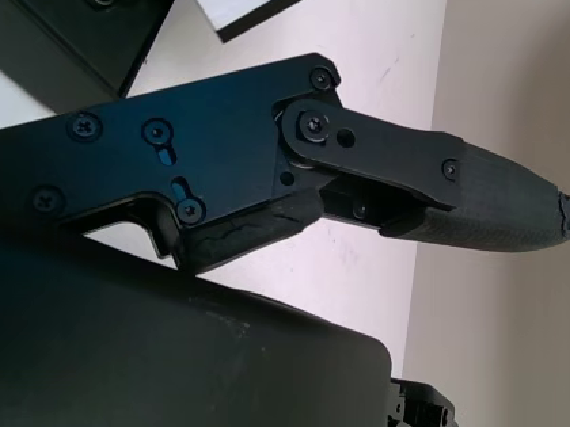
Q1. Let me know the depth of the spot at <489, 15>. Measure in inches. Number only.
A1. 32.9

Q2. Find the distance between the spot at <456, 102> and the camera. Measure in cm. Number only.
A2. 78.8

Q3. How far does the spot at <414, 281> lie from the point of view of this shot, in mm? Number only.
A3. 689

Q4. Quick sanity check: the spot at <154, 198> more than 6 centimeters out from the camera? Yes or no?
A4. yes

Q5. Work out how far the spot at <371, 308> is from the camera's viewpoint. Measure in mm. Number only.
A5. 556

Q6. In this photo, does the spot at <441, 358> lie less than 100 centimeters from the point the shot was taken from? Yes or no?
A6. yes

